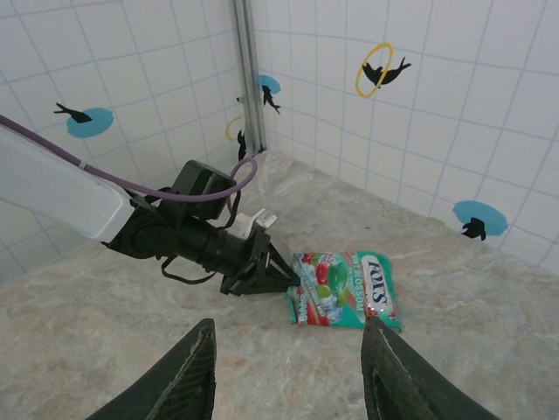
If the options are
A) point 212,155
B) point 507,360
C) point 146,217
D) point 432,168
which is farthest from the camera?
point 212,155

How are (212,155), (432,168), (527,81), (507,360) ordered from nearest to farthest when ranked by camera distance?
1. (507,360)
2. (527,81)
3. (432,168)
4. (212,155)

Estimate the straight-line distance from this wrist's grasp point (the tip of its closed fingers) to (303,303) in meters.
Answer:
0.40

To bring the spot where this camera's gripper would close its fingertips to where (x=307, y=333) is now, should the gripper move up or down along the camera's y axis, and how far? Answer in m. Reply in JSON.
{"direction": "down", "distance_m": 0.136}

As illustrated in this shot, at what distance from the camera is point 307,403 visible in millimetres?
400

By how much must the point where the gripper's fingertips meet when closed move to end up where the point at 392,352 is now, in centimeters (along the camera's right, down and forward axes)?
(2.1, -0.5, -2.4)

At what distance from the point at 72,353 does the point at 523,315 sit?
0.63 m

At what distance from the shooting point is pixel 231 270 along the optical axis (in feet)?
1.49

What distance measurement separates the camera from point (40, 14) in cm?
52.2

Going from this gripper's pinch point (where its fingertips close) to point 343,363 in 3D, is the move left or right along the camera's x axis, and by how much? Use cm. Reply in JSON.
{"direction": "right", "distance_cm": 7.6}

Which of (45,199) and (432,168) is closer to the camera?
(45,199)

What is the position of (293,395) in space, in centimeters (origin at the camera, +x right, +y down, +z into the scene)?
(1.3, 22.2, 40.9)

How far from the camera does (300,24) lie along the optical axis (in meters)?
0.67

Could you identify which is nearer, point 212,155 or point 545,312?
point 545,312

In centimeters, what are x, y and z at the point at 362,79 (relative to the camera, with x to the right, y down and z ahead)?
(14.7, -24.3, 63.2)

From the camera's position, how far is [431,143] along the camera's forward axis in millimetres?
594

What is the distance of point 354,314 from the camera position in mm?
469

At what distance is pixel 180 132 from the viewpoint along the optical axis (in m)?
0.78

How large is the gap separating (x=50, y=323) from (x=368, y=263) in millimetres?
492

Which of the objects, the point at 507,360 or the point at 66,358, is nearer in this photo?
the point at 507,360

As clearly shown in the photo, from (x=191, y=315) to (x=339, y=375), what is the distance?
22.9cm

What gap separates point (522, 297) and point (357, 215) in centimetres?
29.1

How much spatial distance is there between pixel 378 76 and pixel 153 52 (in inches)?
17.03

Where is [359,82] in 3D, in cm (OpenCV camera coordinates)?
(14.3, -23.9, 63.8)

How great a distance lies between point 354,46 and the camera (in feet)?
2.00

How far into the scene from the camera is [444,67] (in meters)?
0.52

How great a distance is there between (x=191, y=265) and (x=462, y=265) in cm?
44.9
